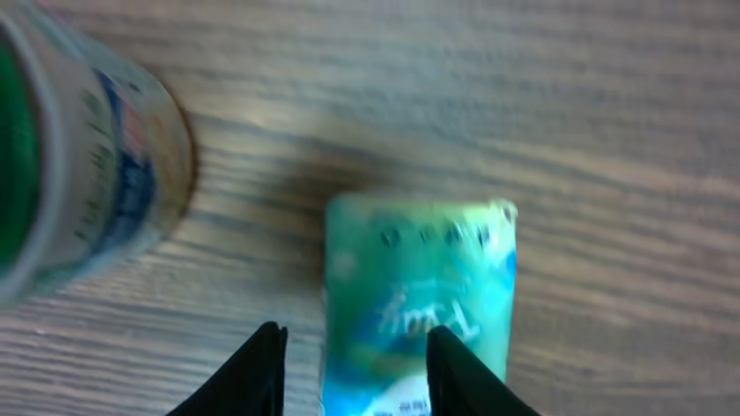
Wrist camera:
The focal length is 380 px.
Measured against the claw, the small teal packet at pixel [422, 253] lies right.
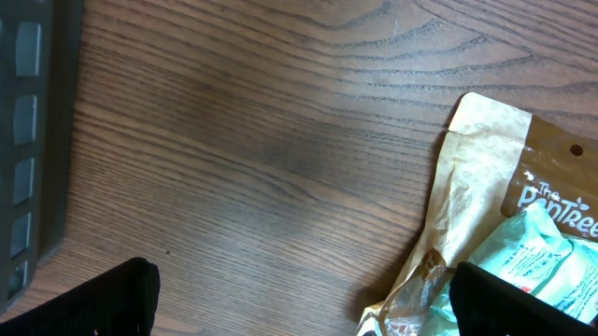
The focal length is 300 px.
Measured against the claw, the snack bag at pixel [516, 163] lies right.
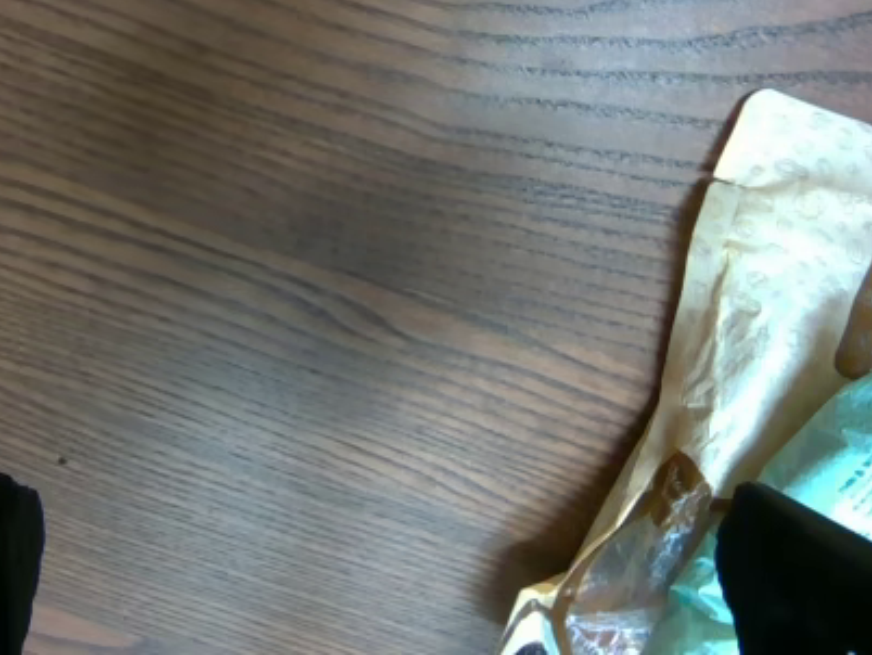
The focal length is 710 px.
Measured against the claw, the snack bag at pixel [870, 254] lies right.
